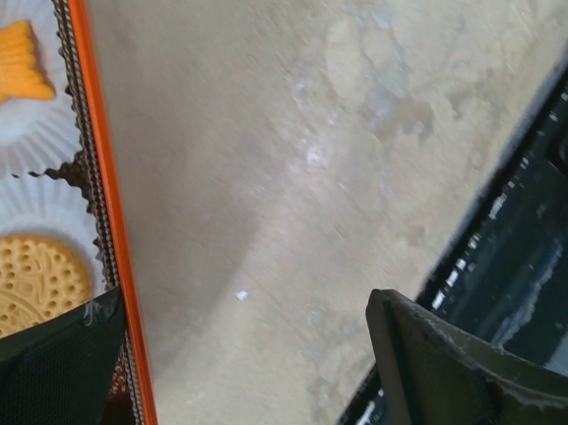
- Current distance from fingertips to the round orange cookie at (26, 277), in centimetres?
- That's about 10.0 centimetres.
